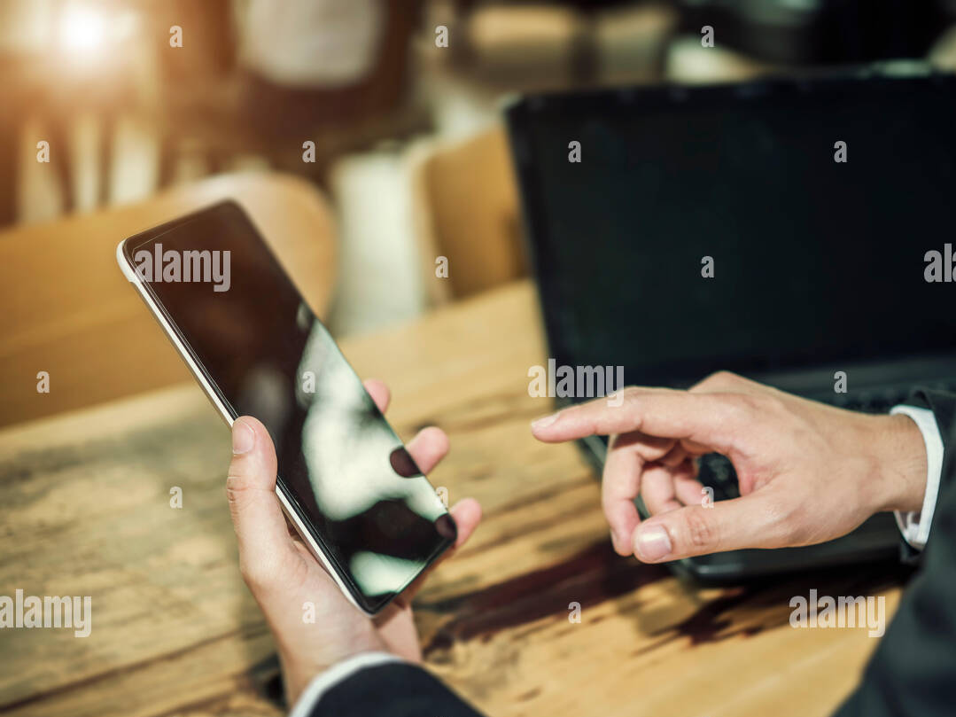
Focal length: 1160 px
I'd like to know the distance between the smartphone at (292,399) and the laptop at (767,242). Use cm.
28.4 centimetres
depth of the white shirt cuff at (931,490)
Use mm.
490 millimetres
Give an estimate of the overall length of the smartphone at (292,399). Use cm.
17.4 centimetres
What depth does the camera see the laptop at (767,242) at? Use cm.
62.5 centimetres
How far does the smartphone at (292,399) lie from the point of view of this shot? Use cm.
46.5 centimetres
